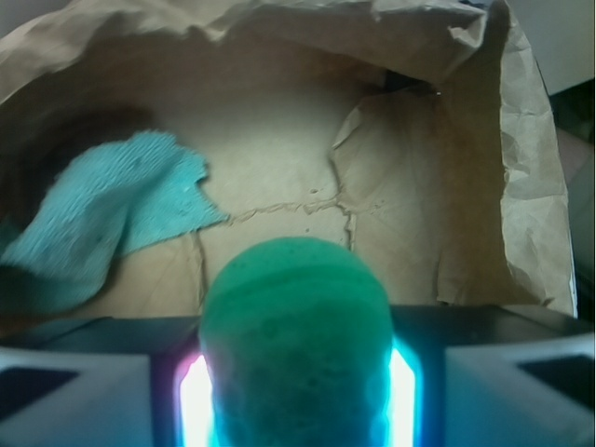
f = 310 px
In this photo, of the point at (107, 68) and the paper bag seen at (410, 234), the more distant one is the paper bag seen at (410, 234).
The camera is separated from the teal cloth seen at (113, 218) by 176mm.
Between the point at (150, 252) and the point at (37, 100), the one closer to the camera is the point at (37, 100).
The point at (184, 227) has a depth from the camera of 200mm.
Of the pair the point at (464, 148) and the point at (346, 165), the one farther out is the point at (346, 165).
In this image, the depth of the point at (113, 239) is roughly 183mm.
